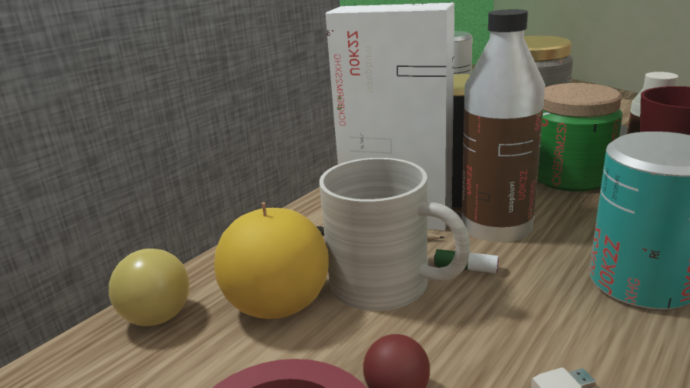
estimated depth of the jar seen at <577, 135> ... 534 millimeters.
distance from camera to the box seen at <396, 88> ... 466 millimeters.
point <317, 245> distance from lens ... 391 millimeters.
the jar seen at <577, 135> to the box seen at <396, 88> dist ... 197 millimeters.
